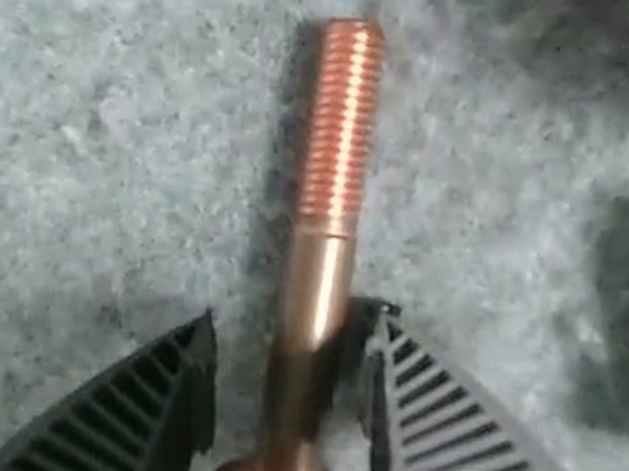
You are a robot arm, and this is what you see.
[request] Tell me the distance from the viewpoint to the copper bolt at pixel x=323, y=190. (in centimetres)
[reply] The depth is 11.1 centimetres.
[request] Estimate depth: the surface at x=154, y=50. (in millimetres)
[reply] Maybe 117 millimetres.
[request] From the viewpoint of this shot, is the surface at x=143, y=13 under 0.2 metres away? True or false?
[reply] True
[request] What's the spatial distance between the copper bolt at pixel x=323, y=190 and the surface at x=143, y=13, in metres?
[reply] It comes to 0.036 metres.
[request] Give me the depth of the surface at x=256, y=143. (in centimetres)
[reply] Roughly 11.8 centimetres.
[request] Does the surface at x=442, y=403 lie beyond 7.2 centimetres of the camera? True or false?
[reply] True
